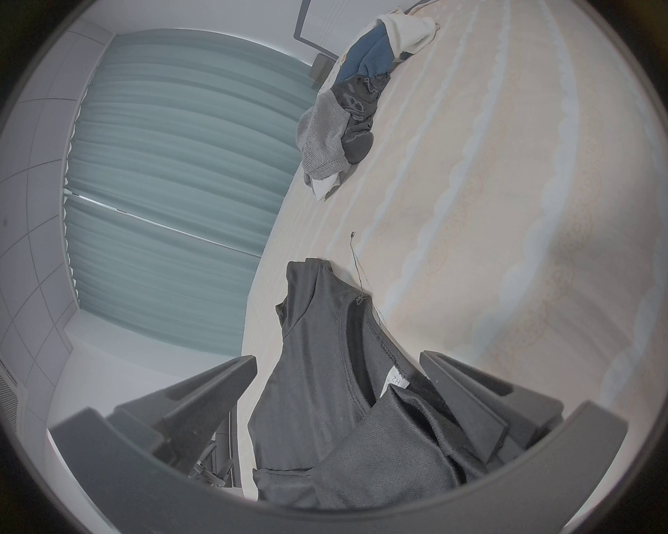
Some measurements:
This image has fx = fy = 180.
- Depth reading at the spot at pixel (436, 171)?
- 0.139 m
- The spot at pixel (403, 127) vs the spot at pixel (250, 226), which is nearer the lens?
- the spot at pixel (403, 127)
- Between the spot at pixel (285, 317) and the spot at pixel (256, 304), how far is it?
- 0.595 m
- Need depth of the spot at pixel (285, 317) from the camera.
- 0.368 m
- The spot at pixel (447, 301) vs the spot at pixel (256, 304), which is nearer the lens?
- the spot at pixel (447, 301)
- Estimate the camera's range to the spot at pixel (238, 328).
- 2.035 m
